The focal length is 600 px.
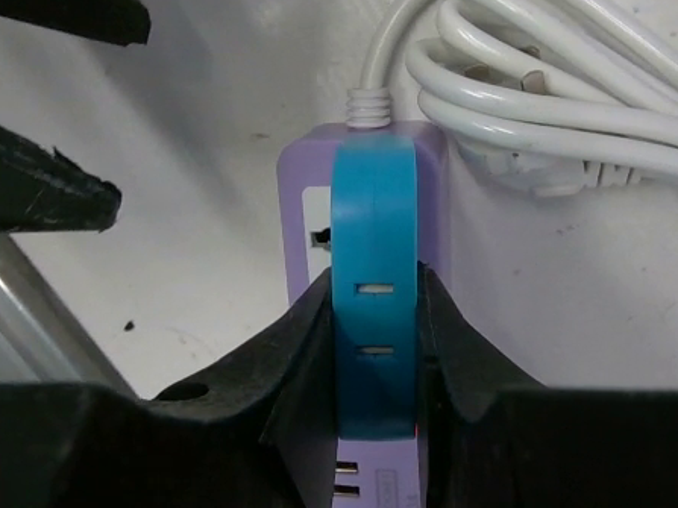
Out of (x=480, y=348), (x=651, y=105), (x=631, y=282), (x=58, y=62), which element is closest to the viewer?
(x=480, y=348)

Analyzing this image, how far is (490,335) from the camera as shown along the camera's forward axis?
0.693 feet

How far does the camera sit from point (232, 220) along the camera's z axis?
0.220 metres

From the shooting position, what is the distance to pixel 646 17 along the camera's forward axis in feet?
0.539

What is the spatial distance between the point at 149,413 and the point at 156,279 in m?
0.210

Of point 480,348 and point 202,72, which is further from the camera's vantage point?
point 202,72

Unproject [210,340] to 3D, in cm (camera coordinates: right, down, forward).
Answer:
(-4.9, 3.3, 24.0)

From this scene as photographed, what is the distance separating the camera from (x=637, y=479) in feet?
0.099

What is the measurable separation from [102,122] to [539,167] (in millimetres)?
154

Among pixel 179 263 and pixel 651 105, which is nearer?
pixel 651 105

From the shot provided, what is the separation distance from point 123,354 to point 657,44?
0.223 m

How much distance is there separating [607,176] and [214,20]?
135 mm

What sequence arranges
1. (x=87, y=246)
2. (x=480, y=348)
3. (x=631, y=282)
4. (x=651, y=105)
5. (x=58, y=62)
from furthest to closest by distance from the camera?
(x=87, y=246) > (x=58, y=62) > (x=631, y=282) > (x=651, y=105) > (x=480, y=348)

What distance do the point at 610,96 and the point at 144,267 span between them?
175 millimetres

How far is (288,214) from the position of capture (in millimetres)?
180

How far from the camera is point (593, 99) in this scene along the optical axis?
0.487 ft

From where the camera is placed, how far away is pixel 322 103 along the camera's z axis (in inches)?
7.77

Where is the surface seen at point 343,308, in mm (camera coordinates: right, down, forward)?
(1, 10, 114)

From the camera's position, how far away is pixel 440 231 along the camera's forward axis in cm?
16.4

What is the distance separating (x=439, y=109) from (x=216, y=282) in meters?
0.115

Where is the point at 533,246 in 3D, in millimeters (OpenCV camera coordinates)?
(66, -3, 196)

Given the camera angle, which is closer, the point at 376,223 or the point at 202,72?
the point at 376,223

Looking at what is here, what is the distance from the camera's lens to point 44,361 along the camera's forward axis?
0.854 ft
